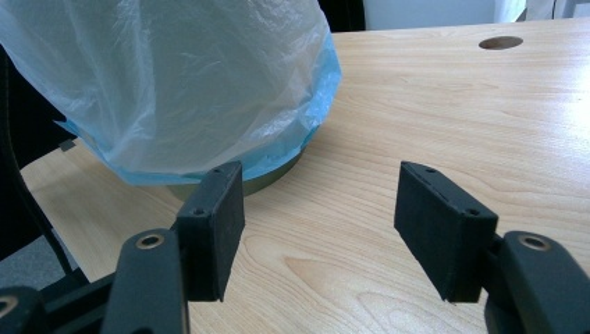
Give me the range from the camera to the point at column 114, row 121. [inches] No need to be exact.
8 inches
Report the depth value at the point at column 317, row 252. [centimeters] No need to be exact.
21 centimeters
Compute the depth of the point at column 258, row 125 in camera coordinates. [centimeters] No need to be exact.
21 centimeters
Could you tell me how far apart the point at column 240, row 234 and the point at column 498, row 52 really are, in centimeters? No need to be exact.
43 centimeters
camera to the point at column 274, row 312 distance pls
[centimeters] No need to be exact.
18 centimeters
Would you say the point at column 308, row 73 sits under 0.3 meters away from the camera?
yes
